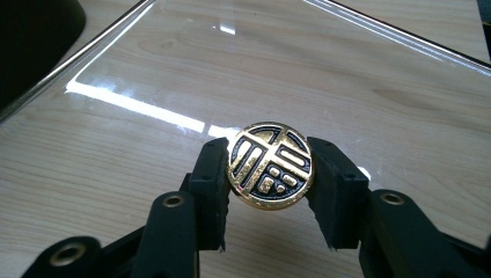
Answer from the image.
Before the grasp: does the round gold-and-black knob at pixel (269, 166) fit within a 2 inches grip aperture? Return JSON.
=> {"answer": true}
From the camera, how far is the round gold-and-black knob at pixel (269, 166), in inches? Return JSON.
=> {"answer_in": 3.3}
